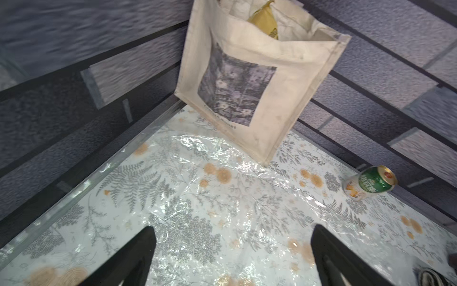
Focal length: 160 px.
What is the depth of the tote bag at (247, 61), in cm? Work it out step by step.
Physical size ≈ 29.9 cm
Endpoints: (189, 23), (308, 102)
Apparent size = √((308 - 189)² + (102 - 23)²) = 143 px
Depth = focal length · physical size / apparent size = 160 · 29.9 / 143 = 33.5 cm
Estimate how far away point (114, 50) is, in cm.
26.2
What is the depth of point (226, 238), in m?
0.338
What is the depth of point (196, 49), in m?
0.380
